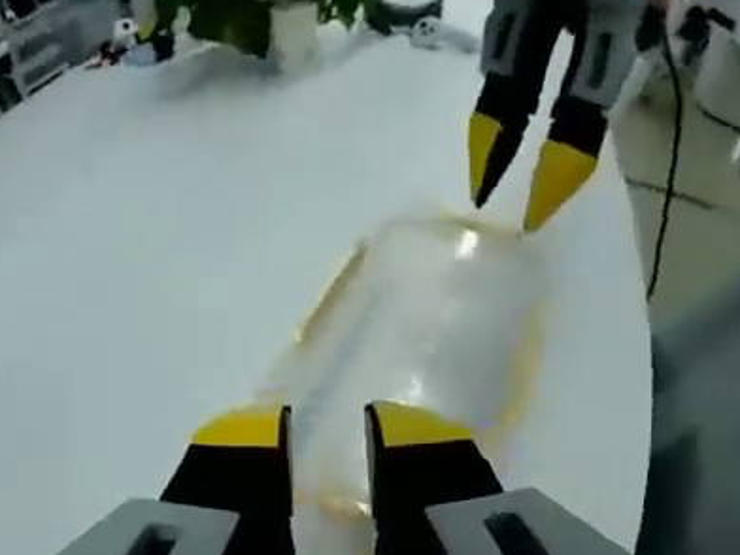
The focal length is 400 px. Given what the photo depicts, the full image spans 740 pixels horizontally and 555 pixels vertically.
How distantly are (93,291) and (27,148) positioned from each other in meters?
0.428

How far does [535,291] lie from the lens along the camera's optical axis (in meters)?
0.299

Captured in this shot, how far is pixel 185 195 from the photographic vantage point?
37.1cm

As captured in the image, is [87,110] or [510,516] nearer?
[510,516]

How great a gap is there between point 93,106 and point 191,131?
292mm

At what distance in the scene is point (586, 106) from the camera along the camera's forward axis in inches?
5.82

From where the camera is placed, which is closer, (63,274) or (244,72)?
(63,274)

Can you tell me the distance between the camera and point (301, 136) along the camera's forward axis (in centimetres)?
44.0

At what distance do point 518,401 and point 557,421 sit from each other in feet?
0.105

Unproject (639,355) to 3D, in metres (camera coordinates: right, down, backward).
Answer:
(0.208, 0.068, -0.256)

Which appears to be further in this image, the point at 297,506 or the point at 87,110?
the point at 87,110

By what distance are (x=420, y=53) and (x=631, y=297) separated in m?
0.553

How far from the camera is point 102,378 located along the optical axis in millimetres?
238

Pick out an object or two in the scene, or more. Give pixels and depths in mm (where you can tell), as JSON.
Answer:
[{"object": "white table", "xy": [55, 295], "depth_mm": 281}, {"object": "clear plastic container", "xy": [423, 323]}]

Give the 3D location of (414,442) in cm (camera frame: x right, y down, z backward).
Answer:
(1.1, 3.9, -8.9)

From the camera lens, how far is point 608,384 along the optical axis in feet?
0.799

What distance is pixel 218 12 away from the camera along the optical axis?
18.63 inches

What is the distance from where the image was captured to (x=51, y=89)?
2.101 ft
